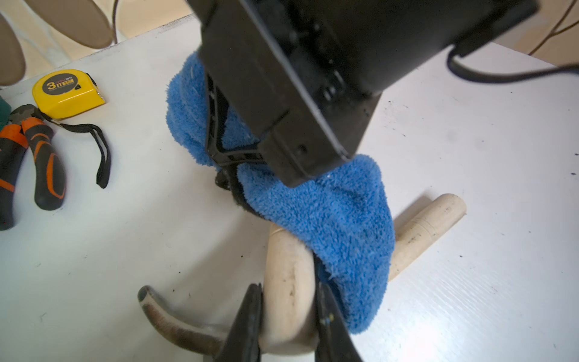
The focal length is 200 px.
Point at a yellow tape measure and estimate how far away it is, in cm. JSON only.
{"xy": [65, 92], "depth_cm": 23.3}
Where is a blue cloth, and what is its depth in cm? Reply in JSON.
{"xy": [334, 211], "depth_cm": 9.5}
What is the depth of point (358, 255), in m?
0.092
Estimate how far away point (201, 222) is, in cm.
18.9
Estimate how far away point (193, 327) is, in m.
0.150
